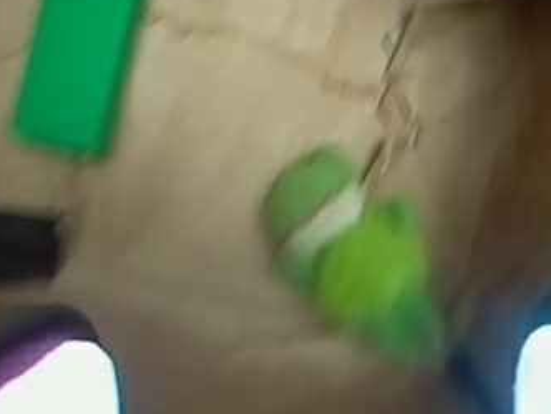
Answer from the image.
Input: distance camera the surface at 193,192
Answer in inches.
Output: I'd say 8.0 in.
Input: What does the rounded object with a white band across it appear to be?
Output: A green plush toy
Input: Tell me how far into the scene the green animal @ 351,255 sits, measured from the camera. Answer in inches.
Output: Somewhere near 7.2 in.
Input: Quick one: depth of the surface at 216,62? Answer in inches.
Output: The depth is 7.8 in.
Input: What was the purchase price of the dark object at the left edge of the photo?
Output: The purchase price of that object cannot be determined from the photo.
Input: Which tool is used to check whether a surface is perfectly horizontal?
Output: A spirit level
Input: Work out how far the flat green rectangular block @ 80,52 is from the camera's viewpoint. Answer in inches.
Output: Estimated at 6.9 in.
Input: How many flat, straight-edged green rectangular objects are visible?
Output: There is one such object visible.
